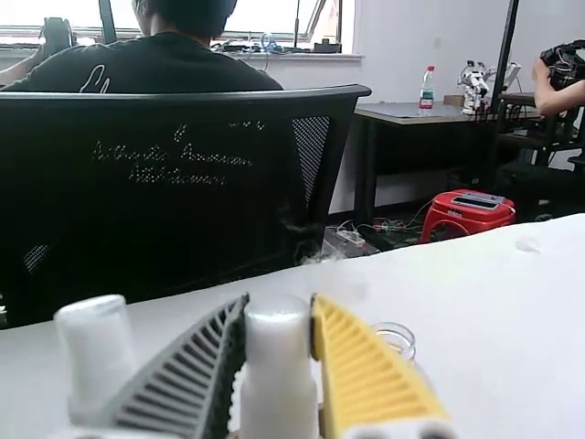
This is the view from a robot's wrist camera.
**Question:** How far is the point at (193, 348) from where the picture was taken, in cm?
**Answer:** 9.6 cm

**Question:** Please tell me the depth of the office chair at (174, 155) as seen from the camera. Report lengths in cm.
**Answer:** 46.4 cm

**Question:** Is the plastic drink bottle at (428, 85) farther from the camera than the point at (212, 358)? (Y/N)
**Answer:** Y

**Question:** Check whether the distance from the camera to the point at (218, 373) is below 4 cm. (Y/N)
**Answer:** N

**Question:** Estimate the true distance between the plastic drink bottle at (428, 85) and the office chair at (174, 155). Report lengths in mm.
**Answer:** 1819 mm

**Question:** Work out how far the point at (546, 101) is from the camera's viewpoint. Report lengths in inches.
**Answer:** 63.6 in

